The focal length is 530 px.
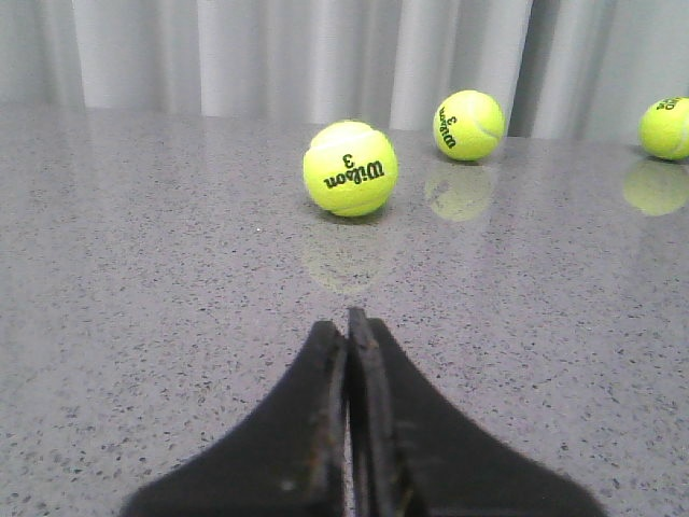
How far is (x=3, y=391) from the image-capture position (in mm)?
212

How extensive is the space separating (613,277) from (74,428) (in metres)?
0.296

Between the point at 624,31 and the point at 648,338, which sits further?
the point at 624,31

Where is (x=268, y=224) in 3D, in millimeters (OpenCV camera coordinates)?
(-54, -7, 373)

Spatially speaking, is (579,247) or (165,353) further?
(579,247)

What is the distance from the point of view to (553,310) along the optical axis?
0.941 ft

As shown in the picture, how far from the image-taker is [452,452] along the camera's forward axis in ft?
0.227

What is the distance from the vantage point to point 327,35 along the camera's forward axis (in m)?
0.606

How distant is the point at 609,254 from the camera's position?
1.158 ft

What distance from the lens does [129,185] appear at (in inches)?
16.89

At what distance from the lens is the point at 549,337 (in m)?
0.264

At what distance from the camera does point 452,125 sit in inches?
19.83

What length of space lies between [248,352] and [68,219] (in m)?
0.201

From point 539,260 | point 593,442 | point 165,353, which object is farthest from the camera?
point 539,260

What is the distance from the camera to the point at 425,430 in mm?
75

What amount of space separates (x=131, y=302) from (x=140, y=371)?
2.29 inches

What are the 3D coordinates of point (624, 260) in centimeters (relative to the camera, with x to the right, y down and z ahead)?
(18.2, 1.7, 34.7)

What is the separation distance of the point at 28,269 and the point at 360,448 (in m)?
0.272

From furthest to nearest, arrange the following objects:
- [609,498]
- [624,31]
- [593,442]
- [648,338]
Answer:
[624,31] > [648,338] > [593,442] > [609,498]

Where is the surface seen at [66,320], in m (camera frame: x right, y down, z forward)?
(-0.135, 0.042, 0.258)

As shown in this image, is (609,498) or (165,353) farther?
(165,353)

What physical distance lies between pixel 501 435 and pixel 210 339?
13.4 centimetres

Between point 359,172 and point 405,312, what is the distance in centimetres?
11.6
